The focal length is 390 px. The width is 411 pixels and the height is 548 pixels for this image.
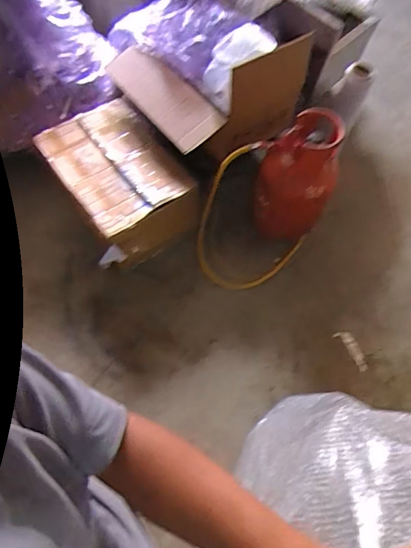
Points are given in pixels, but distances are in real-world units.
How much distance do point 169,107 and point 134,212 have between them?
1.520 feet

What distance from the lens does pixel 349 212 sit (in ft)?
5.935

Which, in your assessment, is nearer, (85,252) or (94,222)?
(94,222)

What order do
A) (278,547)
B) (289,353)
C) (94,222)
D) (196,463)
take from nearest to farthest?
(278,547)
(196,463)
(94,222)
(289,353)

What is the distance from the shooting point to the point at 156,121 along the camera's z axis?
1.555 m

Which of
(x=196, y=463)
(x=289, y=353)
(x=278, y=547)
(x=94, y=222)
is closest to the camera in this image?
(x=278, y=547)

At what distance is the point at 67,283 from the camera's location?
1662mm

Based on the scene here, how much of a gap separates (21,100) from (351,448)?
167.1 cm

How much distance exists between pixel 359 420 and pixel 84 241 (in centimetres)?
136.6

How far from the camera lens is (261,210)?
1.627m

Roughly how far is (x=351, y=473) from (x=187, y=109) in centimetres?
132.8

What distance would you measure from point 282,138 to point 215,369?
34.98 inches

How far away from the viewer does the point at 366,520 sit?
1.748ft

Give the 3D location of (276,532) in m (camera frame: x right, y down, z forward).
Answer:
(0.061, 0.222, 0.336)

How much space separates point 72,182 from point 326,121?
941mm

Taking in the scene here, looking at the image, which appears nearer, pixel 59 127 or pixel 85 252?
pixel 59 127

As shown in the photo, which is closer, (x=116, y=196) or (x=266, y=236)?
(x=116, y=196)

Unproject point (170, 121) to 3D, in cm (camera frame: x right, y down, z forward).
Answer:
(-13.7, -59.5, 152.8)

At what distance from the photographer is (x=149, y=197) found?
1447 mm

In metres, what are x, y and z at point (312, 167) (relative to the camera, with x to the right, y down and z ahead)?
(0.377, -0.373, 1.371)

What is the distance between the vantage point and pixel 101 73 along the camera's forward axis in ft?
5.435

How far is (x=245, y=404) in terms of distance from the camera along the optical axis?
4.826 feet

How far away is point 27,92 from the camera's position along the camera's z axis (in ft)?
5.096
